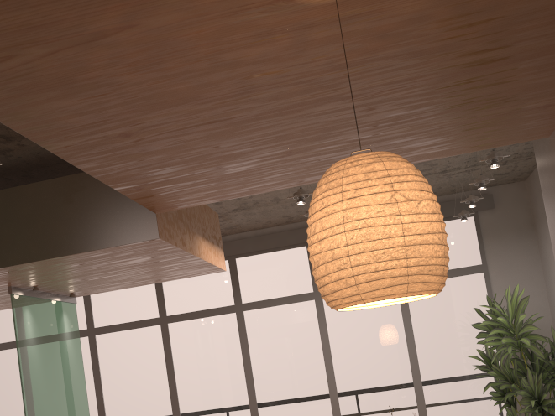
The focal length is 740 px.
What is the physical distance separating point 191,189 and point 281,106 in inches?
53.3

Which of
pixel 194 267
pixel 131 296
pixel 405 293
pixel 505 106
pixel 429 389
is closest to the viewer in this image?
pixel 405 293

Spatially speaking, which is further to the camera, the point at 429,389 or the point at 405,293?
the point at 429,389

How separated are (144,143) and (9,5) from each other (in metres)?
1.45

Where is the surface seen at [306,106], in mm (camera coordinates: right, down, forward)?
(129, -465, 3543)

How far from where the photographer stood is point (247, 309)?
937cm

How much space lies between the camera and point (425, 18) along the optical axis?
2861 millimetres

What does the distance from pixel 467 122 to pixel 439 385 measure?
5.38m

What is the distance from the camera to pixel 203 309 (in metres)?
9.46

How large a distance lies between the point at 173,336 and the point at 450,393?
3.52 metres

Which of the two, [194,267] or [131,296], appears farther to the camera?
[131,296]

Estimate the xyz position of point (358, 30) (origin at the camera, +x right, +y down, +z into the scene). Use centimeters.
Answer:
(29, -64, 286)

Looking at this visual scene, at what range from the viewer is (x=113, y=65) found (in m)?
2.77

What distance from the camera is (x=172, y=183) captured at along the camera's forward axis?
14.6 feet

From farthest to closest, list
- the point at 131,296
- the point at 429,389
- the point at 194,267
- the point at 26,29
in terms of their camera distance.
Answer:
the point at 131,296 > the point at 429,389 > the point at 194,267 > the point at 26,29

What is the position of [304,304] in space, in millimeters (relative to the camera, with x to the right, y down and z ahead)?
(338, 1205, 9283)

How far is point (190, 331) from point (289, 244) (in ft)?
5.59

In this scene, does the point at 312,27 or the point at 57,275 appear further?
the point at 57,275

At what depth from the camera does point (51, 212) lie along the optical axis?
527 centimetres

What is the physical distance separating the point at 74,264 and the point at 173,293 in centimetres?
405

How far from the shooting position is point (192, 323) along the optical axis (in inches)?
372

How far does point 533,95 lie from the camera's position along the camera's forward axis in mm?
3962

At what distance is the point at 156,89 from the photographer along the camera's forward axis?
10.0ft
